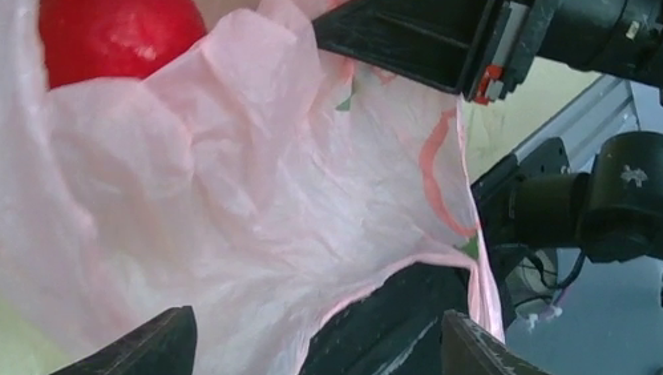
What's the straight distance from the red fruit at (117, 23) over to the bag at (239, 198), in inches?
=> 3.3 inches
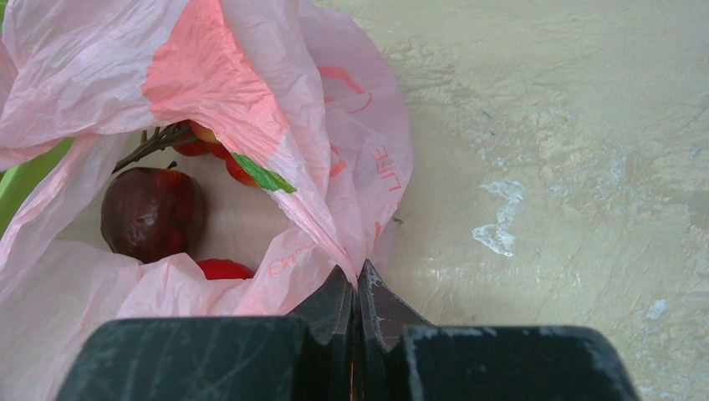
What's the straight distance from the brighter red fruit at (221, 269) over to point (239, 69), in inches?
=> 6.8 inches
